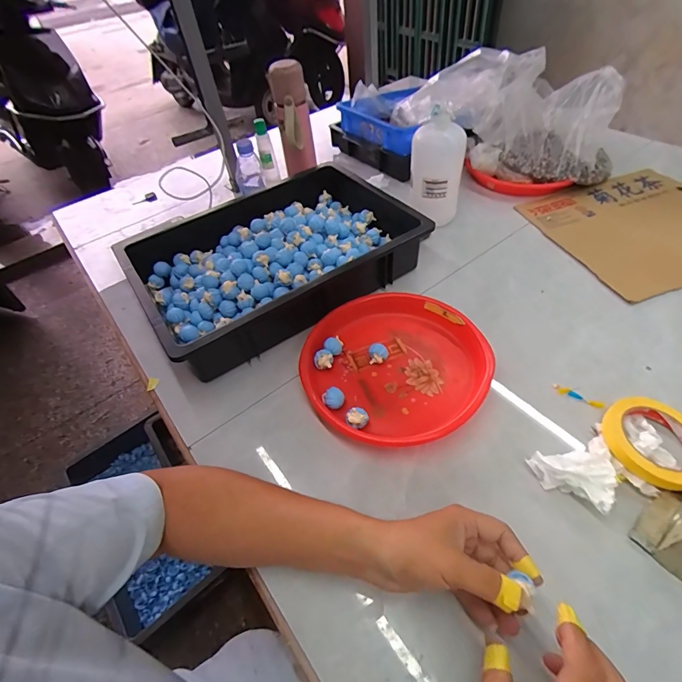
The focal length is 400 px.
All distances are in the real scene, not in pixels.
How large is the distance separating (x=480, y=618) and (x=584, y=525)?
156 mm

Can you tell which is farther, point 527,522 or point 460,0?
point 460,0

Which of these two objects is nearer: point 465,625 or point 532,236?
point 465,625

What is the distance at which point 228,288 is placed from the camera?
23.92 inches

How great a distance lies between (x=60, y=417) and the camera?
1411 mm

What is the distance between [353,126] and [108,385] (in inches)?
49.23

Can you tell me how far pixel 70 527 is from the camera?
12.40 inches

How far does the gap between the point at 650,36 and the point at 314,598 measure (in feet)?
7.335

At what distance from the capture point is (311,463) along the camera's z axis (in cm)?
50.5

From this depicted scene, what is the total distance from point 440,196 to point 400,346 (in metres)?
0.314

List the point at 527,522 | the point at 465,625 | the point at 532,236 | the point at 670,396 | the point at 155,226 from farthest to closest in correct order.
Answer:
the point at 155,226 > the point at 532,236 > the point at 670,396 > the point at 527,522 > the point at 465,625

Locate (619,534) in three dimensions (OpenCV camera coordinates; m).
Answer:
(0.284, 0.197, 0.407)

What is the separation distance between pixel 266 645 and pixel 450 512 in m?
0.330

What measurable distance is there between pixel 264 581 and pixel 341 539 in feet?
0.375

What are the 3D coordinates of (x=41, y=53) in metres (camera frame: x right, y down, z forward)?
(-1.400, -1.343, 1.865)

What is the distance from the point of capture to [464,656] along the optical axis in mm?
350

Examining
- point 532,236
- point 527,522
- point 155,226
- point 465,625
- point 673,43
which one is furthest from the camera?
point 673,43

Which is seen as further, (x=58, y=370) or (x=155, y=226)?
(x=58, y=370)

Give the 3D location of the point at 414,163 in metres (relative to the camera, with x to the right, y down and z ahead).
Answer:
(0.129, -0.312, 0.702)

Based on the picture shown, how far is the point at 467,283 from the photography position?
0.675 meters

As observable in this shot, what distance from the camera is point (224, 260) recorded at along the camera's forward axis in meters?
0.634

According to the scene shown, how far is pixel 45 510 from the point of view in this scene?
313 mm

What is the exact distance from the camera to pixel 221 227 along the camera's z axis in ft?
2.361
